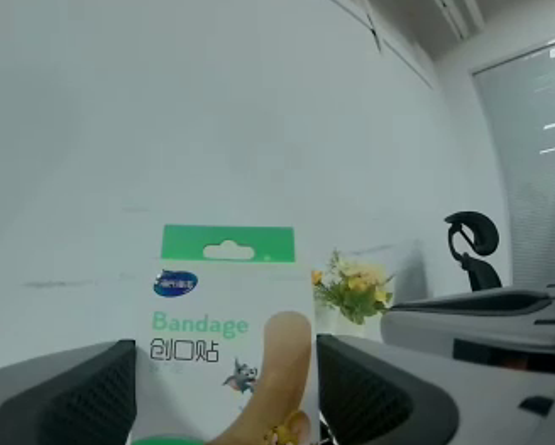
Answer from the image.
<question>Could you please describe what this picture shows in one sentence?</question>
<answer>A gripper's two black fingers are at either side of a white and green bandage package, with yellow flowers and a pale wall behind it.</answer>
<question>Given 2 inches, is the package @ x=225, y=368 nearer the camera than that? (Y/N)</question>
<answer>N</answer>
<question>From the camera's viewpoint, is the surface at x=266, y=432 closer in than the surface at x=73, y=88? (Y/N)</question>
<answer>Y</answer>
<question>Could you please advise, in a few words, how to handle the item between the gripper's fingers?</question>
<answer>Grip its sides gently, without crushing.</answer>
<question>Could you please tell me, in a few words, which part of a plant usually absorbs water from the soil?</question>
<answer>The roots</answer>
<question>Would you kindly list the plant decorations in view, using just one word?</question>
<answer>Flowers</answer>
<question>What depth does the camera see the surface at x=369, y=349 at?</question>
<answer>2.9 inches</answer>
